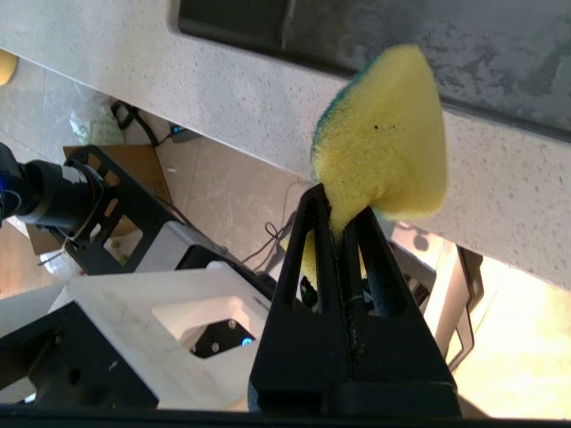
What is the depth value of the spot at (x=147, y=175)?
a: 0.54 metres
b: 0.95 metres
c: 1.66 metres
d: 2.91 metres
c: 1.66 metres
whether the spot at (x=493, y=339) is farther from the viewer than the spot at (x=359, y=18)
a: No
b: Yes
b: Yes
For this image, determine the depth of the spot at (x=511, y=348).
a: 3.13 metres
b: 2.20 metres
c: 1.09 metres
d: 1.55 metres
c: 1.09 metres
The spot at (x=260, y=224) farther than the spot at (x=277, y=75) by?
a: 0.70 metres
b: 1.09 metres
b: 1.09 metres
